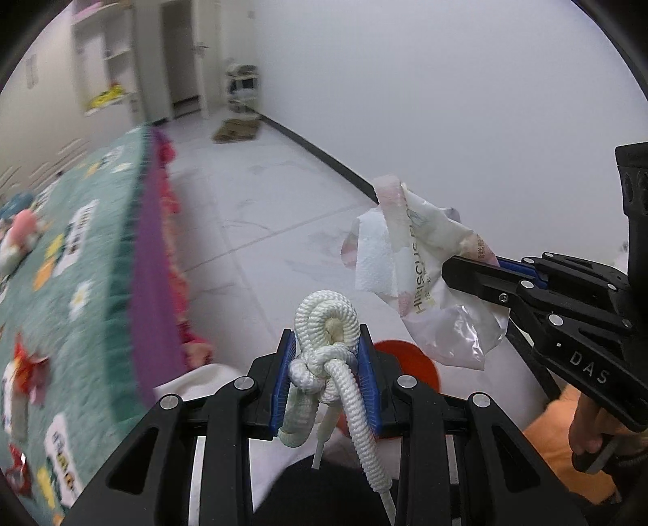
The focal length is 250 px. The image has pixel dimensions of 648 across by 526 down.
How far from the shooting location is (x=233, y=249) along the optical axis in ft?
3.424

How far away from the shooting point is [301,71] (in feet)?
4.152

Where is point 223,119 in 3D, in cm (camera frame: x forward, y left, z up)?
(228.4, 115.0, 183.3)

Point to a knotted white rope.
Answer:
[328,323]

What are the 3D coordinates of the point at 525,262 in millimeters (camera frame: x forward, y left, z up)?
(100, -107, 8)

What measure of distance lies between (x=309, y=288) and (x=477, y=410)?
0.891m

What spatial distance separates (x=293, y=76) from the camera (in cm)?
137.1

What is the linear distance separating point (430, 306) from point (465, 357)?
0.034m

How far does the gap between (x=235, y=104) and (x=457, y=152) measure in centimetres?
299.7

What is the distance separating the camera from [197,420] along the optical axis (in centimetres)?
6.3

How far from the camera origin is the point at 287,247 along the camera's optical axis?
1065mm

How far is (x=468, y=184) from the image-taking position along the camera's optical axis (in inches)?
30.89

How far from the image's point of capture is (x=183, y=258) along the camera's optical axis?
1.002 metres

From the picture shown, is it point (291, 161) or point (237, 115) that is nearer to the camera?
point (291, 161)

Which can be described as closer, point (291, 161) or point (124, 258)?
point (124, 258)

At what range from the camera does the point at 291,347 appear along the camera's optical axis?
105mm

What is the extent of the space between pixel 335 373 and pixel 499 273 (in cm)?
9.0

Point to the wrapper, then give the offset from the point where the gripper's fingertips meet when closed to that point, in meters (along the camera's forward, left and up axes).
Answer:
(429,259), offset (-0.013, -0.054, 0.044)

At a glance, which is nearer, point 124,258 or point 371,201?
point 124,258
